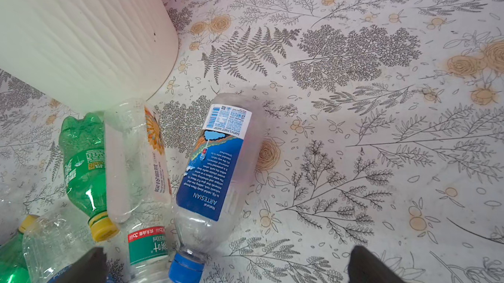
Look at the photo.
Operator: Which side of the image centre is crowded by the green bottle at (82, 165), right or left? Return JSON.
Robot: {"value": "left"}
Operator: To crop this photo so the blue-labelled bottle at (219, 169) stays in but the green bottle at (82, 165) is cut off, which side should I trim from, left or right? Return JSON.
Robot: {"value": "left"}
